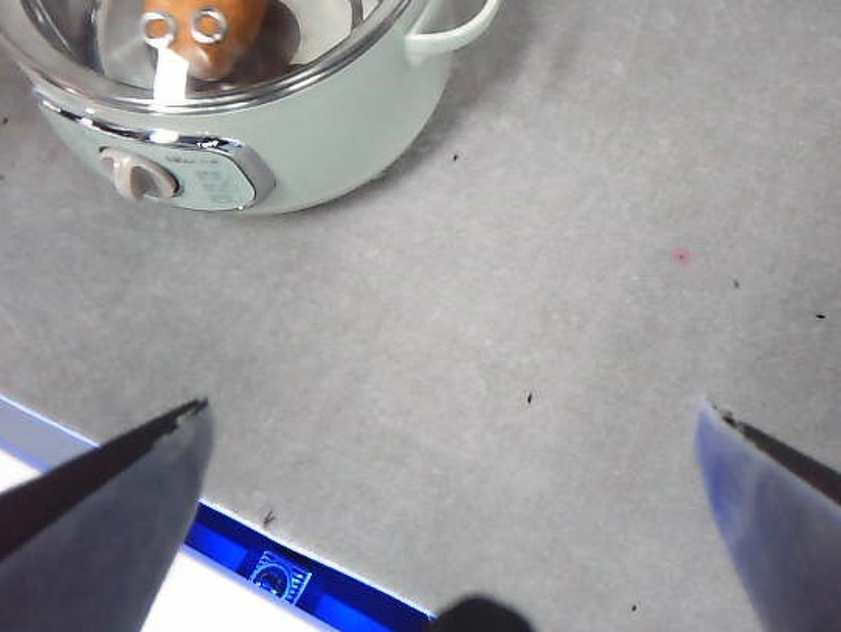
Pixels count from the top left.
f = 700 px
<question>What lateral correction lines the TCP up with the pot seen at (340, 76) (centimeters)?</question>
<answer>left: 6</answer>
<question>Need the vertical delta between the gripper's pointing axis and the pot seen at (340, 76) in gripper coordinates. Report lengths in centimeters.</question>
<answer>up: 4</answer>
